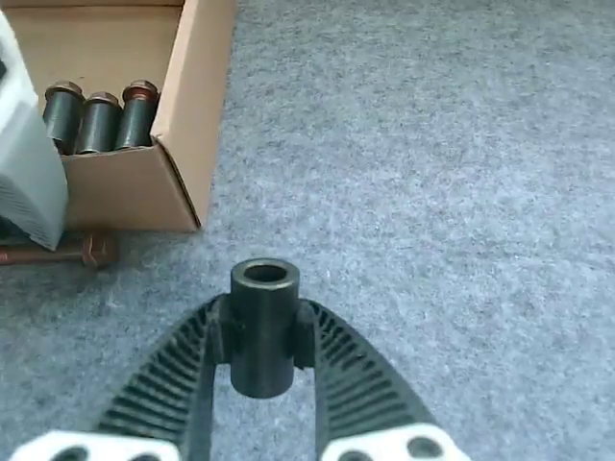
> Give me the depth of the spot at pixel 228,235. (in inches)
It's 8.2 inches away.
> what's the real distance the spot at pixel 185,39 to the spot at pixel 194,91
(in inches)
About 0.8 inches.
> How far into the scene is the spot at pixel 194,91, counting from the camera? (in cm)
Close to 19.1 centimeters.
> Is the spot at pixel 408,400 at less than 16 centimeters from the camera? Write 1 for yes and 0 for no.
1
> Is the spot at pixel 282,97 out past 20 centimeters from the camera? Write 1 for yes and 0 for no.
1
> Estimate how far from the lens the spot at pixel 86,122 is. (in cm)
Roughly 20.4 centimeters from the viewpoint.
